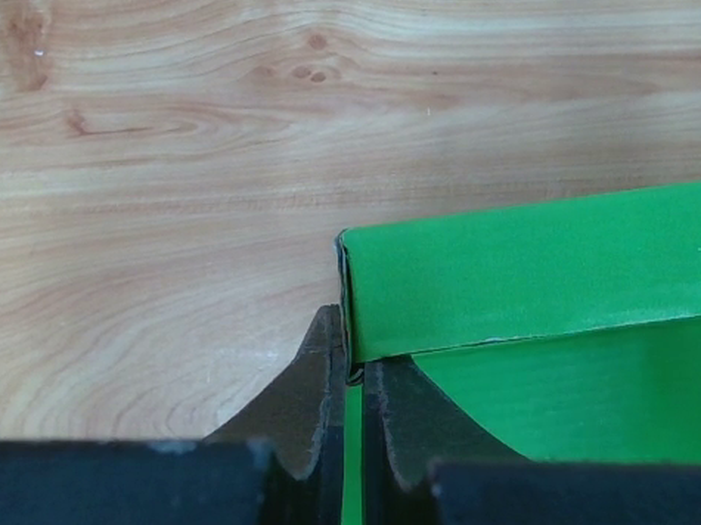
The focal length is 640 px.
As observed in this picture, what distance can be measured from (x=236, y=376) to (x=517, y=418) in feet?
0.267

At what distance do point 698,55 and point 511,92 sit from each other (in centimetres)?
5.8

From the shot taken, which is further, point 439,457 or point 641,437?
point 641,437

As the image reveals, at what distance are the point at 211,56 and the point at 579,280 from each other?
138 millimetres

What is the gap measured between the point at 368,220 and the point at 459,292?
3.36 inches

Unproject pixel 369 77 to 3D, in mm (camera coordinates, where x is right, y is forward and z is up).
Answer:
(6, 193, 56)

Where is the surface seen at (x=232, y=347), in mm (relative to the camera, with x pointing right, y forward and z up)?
(-35, 189, -25)

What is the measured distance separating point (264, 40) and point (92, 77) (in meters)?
0.055

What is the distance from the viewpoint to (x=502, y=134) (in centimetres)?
19.0

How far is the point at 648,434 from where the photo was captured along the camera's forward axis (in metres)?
0.176

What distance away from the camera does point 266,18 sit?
196 mm

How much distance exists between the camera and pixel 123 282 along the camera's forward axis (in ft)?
0.630

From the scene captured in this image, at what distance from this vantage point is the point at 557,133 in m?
0.189

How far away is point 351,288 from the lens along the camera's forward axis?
0.109 meters

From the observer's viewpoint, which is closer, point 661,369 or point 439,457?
point 439,457

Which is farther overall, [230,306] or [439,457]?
[230,306]

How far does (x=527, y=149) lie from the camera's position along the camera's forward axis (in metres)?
0.189

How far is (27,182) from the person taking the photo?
196mm

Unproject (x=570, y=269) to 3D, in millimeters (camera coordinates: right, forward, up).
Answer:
(37, 106, -1)

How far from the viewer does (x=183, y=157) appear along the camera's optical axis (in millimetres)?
194

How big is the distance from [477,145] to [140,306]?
111 millimetres
